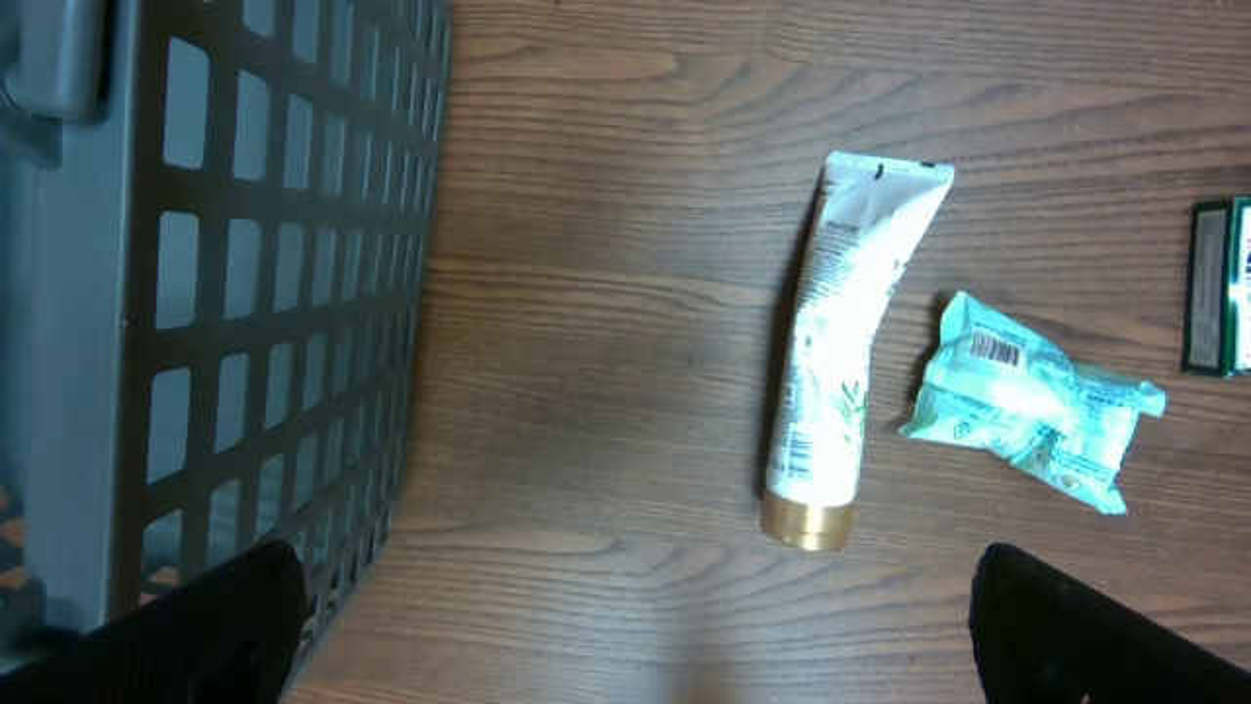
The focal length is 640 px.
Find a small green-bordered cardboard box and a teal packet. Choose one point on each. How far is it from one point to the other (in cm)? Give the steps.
Small green-bordered cardboard box: at (1218, 286), depth ≈ 33.5 cm
Teal packet: at (1031, 407), depth ≈ 32.1 cm
Offset in the image plane ≈ 12.7 cm
Depth offset = 33.5 − 32.1 = 1.4 cm
Distance = √(offset in the image plane² + depth offset²) = √(12.7² + 1.4²) = 12.8 cm
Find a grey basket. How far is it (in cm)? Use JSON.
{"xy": [215, 212], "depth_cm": 15.0}
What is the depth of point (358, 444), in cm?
28.6
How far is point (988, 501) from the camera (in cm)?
37.5
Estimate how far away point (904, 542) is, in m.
0.381
